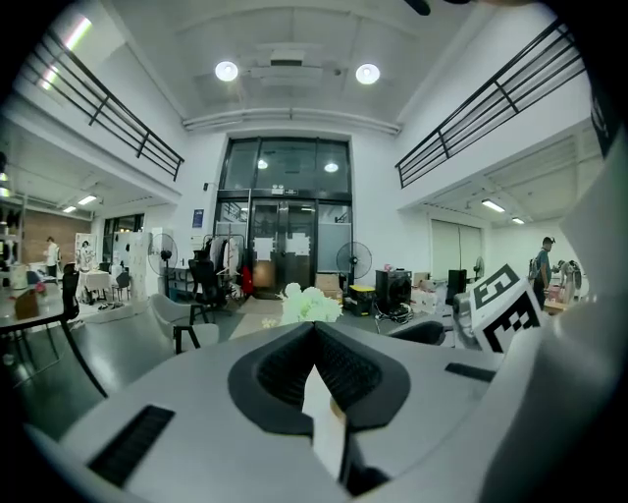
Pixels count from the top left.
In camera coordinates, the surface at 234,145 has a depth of 13.8 ft.
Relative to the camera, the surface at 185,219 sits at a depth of 11.6 ft.
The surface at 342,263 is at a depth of 13.5 ft.
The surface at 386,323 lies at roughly 8.5 ft from the camera.
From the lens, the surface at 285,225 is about 13.6 ft away.
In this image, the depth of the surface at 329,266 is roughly 13.9 ft.
